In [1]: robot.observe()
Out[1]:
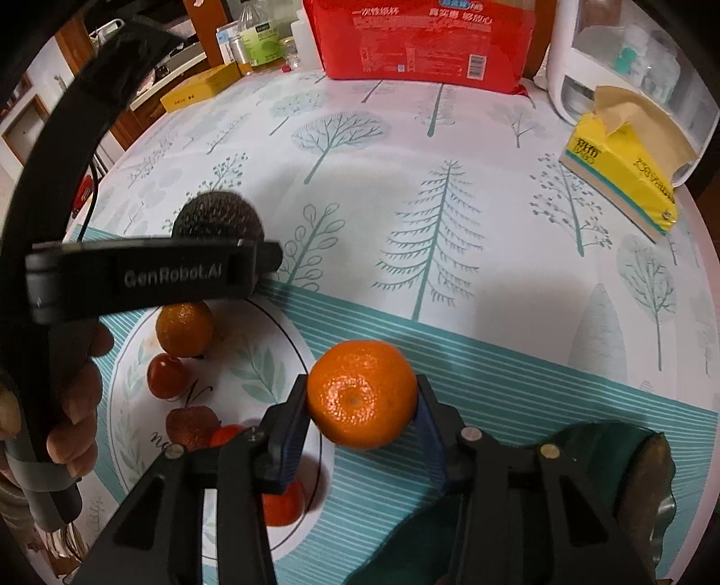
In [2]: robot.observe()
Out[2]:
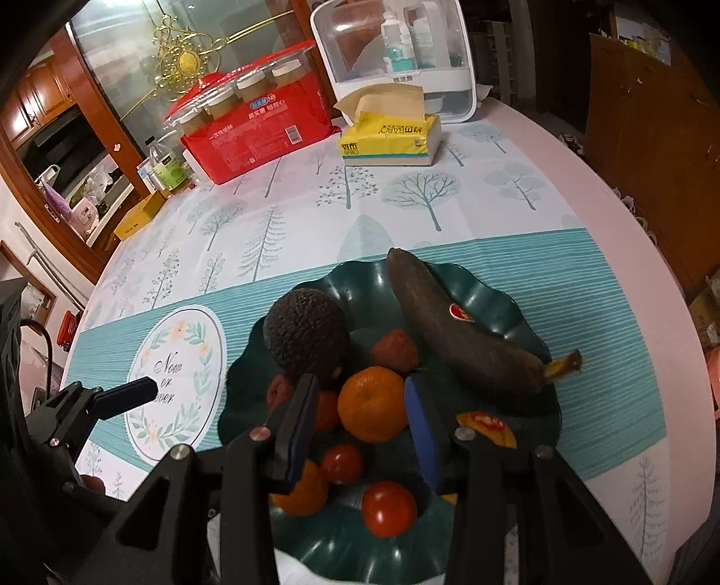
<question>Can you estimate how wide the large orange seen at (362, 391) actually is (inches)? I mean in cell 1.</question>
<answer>1.6 inches</answer>
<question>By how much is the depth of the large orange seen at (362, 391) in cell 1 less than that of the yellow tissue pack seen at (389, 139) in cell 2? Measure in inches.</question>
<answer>8.7 inches</answer>
